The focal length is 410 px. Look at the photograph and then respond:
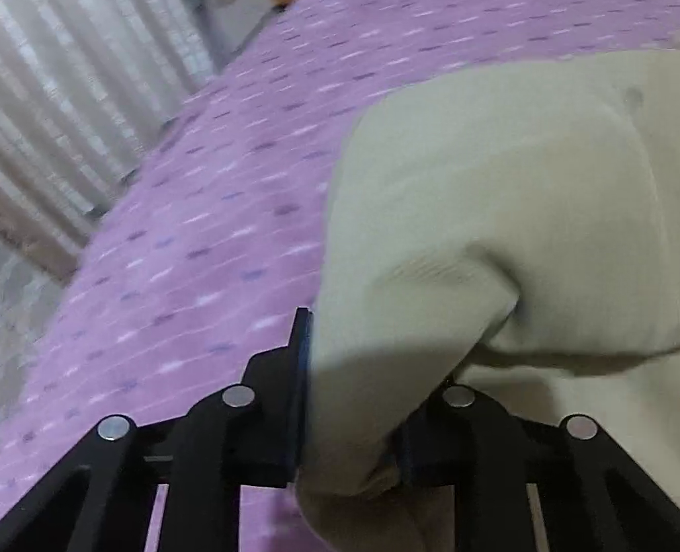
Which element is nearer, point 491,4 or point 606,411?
point 606,411

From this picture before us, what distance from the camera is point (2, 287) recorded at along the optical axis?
1.27 meters

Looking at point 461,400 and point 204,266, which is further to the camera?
point 204,266

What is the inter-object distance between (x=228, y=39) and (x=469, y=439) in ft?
5.17

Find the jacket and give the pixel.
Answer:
(572, 229)

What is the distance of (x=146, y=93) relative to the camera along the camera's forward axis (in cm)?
108.3

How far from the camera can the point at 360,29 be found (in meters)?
0.42

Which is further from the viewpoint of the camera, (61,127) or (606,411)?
(61,127)

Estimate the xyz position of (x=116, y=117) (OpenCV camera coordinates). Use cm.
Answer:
(-66.8, -44.9, 101.8)

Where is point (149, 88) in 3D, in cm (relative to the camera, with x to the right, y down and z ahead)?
(-60.2, -57.1, 108.9)

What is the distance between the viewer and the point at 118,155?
1.07 meters

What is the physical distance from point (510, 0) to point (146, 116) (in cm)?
111.9

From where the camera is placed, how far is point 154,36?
101.2 centimetres

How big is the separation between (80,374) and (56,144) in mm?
869

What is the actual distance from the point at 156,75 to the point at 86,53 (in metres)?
0.27

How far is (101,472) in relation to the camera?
0.179 feet

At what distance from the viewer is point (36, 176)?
0.81 meters

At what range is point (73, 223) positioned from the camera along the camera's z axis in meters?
0.96
